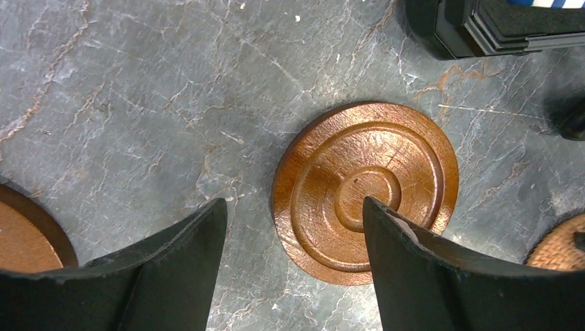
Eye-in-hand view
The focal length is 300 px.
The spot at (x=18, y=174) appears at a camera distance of 14 centimeters.
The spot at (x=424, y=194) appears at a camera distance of 17 centimeters.
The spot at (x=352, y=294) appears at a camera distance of 20 centimeters.
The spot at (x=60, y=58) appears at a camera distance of 13 centimeters.
